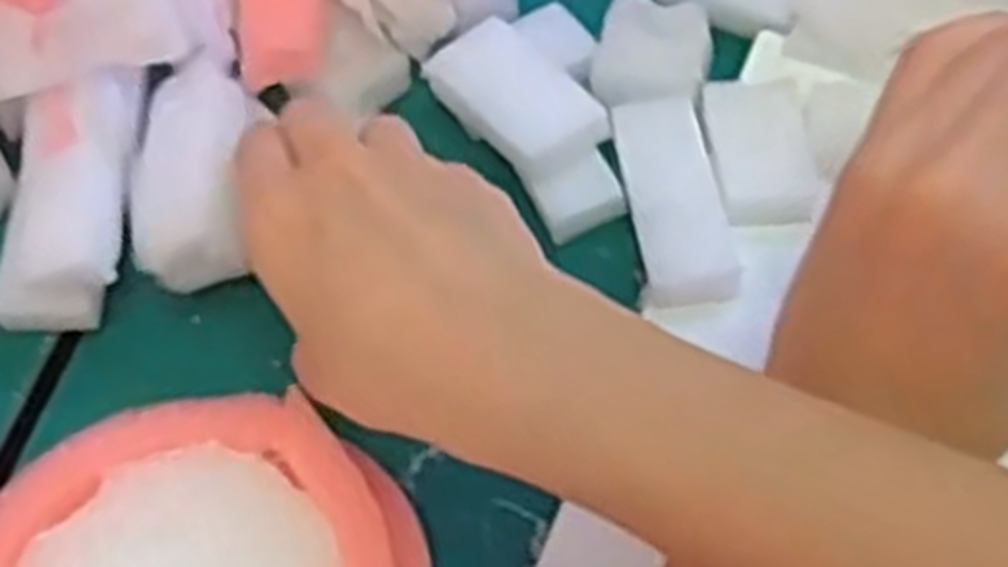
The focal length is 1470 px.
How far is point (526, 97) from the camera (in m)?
0.423
